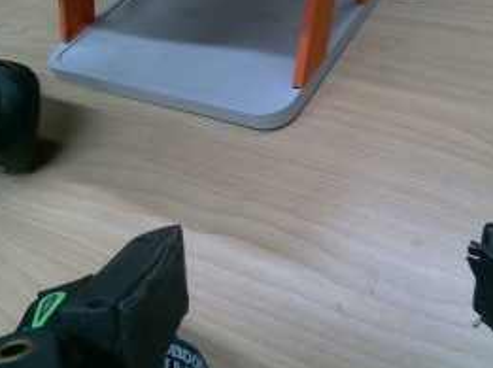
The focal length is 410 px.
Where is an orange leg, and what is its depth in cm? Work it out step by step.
Pixel: (74, 17)
Edges: (61, 17), (93, 17)
Size in pixels = 93 - 61 = 32 px
Real size ≈ 2.8 cm
Distance from the camera = focal length × real size / size in pixels = 410 × 2.8 / 32 = 35.9 cm
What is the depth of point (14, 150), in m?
0.267
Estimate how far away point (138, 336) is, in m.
0.070
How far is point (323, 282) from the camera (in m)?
0.208
